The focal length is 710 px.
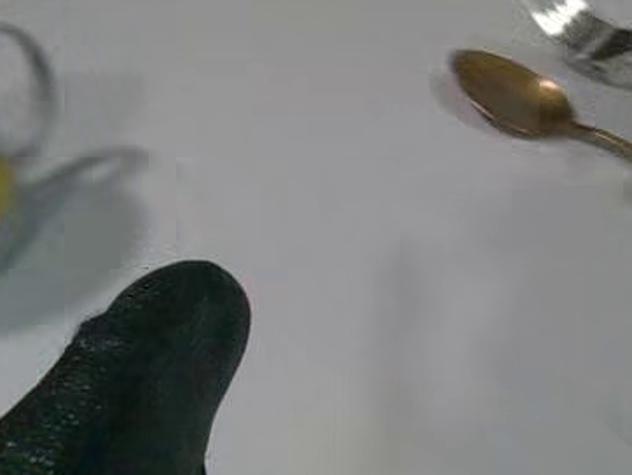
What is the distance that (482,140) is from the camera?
0.290 metres

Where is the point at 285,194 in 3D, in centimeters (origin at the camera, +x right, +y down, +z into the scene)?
(-1.1, -1.6, 28.2)

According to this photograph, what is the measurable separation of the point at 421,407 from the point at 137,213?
142mm

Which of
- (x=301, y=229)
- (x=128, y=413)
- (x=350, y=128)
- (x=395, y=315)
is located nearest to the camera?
(x=128, y=413)

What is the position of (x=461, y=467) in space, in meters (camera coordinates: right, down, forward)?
(0.039, 0.062, 0.187)

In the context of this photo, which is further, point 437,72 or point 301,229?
point 437,72

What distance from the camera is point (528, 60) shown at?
1.082 ft

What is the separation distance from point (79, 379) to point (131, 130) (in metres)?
0.272

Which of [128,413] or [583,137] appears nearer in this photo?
[128,413]

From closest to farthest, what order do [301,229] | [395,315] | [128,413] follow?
[128,413] → [395,315] → [301,229]

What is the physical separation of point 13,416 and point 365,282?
0.178 meters

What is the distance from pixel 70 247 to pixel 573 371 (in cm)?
18.5

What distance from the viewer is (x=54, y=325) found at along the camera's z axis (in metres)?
0.248

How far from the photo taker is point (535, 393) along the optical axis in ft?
0.653

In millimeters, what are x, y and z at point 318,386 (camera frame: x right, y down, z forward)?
(1, 45, 213)

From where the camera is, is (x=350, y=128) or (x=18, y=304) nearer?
(x=18, y=304)

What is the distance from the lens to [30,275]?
0.268 meters

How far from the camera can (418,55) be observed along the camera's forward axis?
1.133 ft

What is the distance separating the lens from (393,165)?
28.7cm

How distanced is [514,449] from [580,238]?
0.288 ft

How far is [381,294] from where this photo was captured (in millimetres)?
236

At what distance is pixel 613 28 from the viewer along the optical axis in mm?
316

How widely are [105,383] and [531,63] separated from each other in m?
0.300
